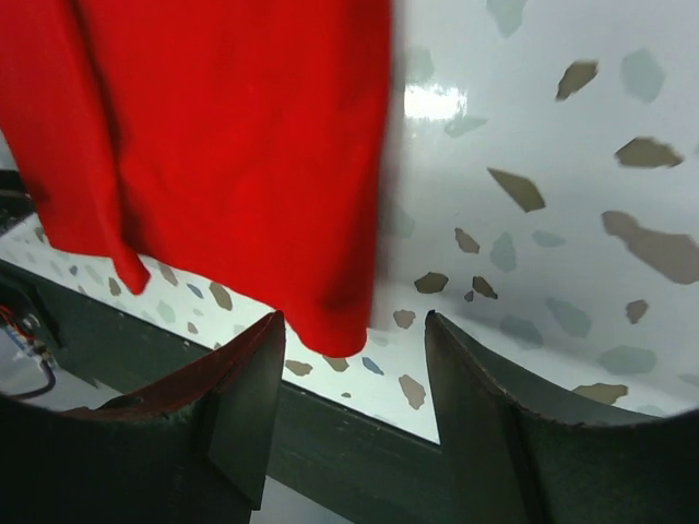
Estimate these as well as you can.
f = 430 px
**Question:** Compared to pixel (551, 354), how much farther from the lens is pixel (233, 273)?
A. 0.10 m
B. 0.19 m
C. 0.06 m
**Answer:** C

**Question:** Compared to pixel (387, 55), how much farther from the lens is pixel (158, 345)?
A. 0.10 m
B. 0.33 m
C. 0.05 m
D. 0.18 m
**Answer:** D

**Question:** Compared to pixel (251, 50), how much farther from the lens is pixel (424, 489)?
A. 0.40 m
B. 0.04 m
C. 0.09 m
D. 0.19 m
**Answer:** C

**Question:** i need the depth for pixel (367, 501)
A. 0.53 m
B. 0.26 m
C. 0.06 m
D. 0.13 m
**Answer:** B

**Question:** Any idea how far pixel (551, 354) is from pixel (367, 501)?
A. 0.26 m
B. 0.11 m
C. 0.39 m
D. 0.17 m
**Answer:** D

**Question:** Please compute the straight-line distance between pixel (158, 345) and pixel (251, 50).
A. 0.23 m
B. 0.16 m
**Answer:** A

